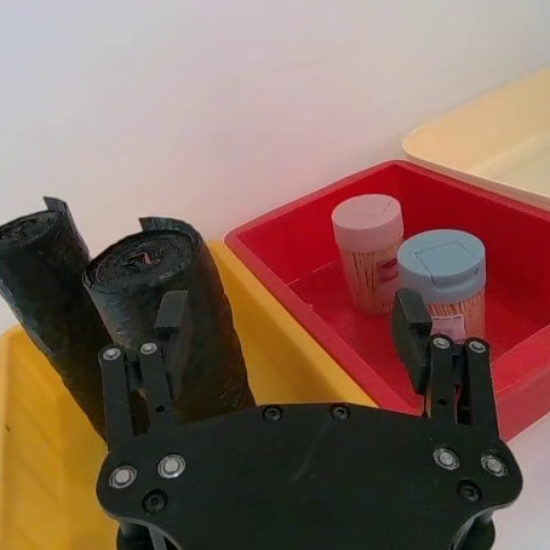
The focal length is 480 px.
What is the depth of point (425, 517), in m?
0.091
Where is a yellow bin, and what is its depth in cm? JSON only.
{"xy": [15, 454], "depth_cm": 25.5}
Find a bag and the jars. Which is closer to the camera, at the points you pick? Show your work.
Bag: pixel (160, 265), depth ≈ 17.8 cm
Jars: pixel (366, 253), depth ≈ 33.5 cm
Compare the depths: 17.8 < 33.5
Answer: bag
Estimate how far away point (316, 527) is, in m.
0.089
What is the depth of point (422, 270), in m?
0.268
